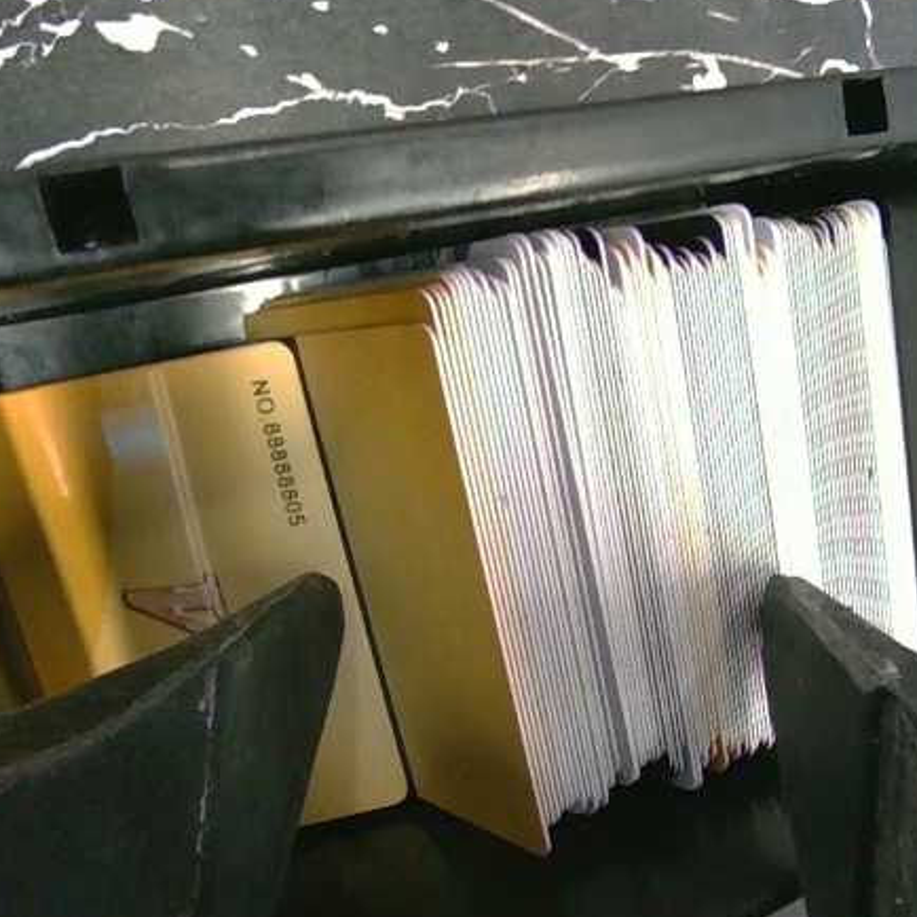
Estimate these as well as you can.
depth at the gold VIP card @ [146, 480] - 135 millimeters
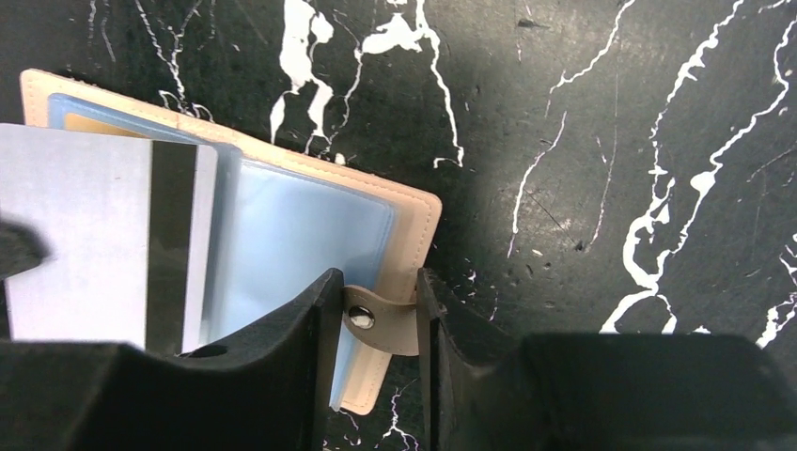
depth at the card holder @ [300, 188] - 149 millimeters
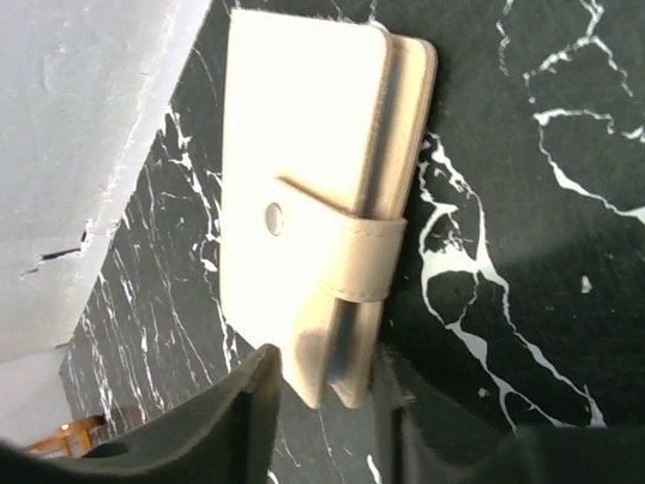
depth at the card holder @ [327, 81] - 125 millimeters
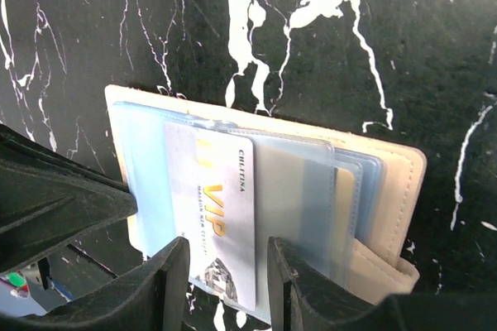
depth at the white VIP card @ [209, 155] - 154 millimeters
